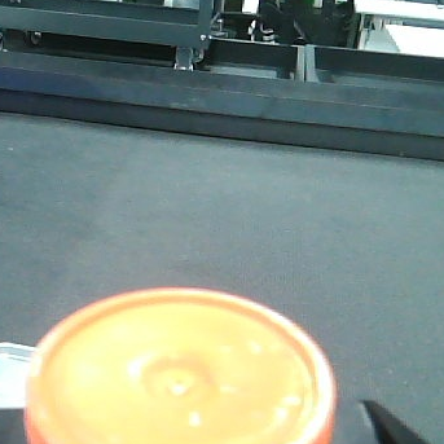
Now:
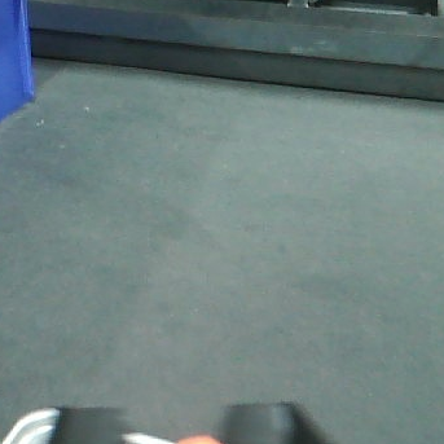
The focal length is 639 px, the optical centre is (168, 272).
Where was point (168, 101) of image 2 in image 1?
[77, 143]
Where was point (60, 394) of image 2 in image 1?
[10, 336]
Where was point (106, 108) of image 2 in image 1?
[27, 148]
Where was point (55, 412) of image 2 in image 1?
[8, 344]
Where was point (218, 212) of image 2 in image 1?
[116, 223]
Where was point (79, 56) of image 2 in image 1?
[1, 107]
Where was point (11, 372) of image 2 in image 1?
out of view
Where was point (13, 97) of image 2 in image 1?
out of view
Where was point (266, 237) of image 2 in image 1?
[151, 238]
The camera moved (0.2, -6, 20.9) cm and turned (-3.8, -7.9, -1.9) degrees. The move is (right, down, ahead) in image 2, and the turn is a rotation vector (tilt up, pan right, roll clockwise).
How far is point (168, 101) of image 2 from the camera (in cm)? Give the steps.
Same point in image 1: (77, 143)
Lens distortion: small
Without the rotation = (77, 143) rotated by (3.8, 7.9, 1.9) degrees = (170, 98)
Parallax in y = 98 - 101 = -3 px, too small to triangulate
Depth ~ 83.1 cm
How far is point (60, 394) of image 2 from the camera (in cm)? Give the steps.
Same point in image 1: (10, 336)
Lens distortion: small
Without the rotation = (10, 336) rotated by (3.8, 7.9, 1.9) degrees = (100, 289)
Parallax in y = 289 - 394 = -105 px
Pixels from centre = 289 - 272 = 17 px
Depth = (focal length * move down - pixels from centre * move ahead) / parallax = (639 * (-6) - 17 * 20.9) / (-105) = (-3834 - 355.3) / (-105) = -4189.3 / (-105) = 39.9 cm
